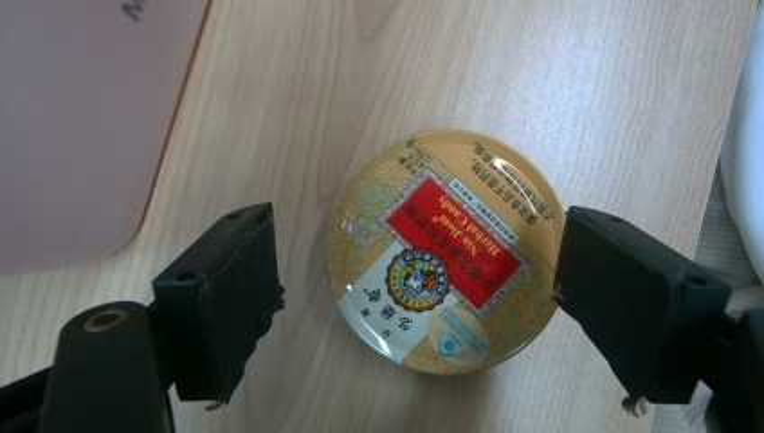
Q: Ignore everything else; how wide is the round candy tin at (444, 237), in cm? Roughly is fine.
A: The round candy tin at (444, 237) is approximately 6cm in width.
